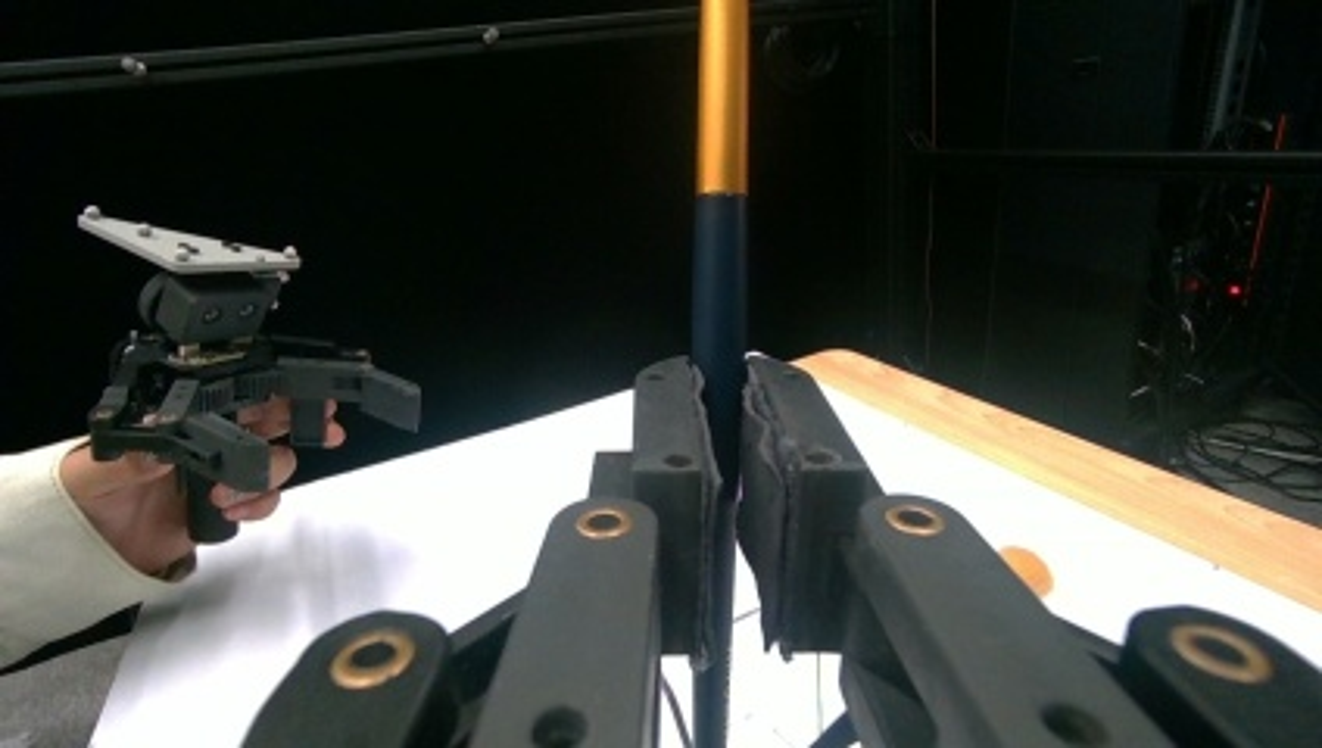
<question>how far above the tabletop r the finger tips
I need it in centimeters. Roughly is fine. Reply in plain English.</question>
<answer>The drop is 19 centimetres.</answer>
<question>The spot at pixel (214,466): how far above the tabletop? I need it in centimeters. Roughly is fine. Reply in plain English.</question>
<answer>It's 12 centimetres up.</answer>
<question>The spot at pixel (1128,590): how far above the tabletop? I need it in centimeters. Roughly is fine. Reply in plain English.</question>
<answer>Its height is 0 centimetres.</answer>
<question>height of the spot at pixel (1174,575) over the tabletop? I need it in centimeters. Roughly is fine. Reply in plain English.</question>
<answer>Its height is 0 centimetres.</answer>
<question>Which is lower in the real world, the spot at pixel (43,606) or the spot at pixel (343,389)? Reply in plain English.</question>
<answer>It's the spot at pixel (43,606).</answer>
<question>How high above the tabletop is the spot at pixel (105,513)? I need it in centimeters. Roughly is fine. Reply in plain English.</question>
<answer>It's 8 centimetres up.</answer>
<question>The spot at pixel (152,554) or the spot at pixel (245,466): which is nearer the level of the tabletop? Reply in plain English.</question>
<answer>The spot at pixel (152,554) is lower.</answer>
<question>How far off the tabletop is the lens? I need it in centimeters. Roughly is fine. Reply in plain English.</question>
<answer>It's 24 centimetres up.</answer>
